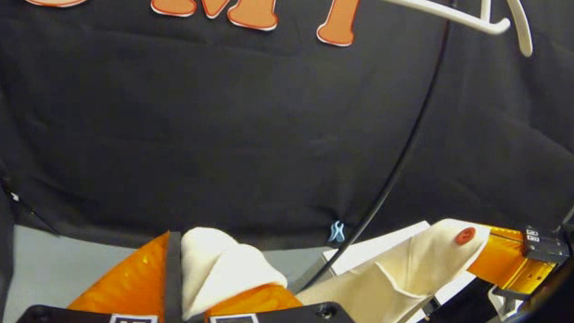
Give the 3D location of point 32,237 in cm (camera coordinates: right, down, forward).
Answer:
(-95.5, 43.0, 84.9)

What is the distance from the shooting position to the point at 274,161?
100.2cm

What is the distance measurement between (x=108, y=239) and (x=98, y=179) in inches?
13.85

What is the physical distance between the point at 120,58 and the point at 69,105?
221 mm

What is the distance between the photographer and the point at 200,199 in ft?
3.300

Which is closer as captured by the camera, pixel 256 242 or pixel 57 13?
pixel 57 13

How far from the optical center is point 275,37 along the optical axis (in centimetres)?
74.2

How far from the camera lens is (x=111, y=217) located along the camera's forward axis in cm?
93.7

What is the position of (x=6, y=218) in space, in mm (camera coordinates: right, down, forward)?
(-968, 325, 715)

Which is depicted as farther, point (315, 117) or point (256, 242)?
point (256, 242)

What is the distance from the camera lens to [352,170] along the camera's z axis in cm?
111.3

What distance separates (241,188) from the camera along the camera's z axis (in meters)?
1.034

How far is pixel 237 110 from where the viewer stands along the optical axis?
2.752ft

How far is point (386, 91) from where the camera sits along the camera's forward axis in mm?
901

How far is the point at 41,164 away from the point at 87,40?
0.513 m

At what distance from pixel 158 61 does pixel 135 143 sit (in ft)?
0.954

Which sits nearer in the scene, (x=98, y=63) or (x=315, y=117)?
(x=98, y=63)
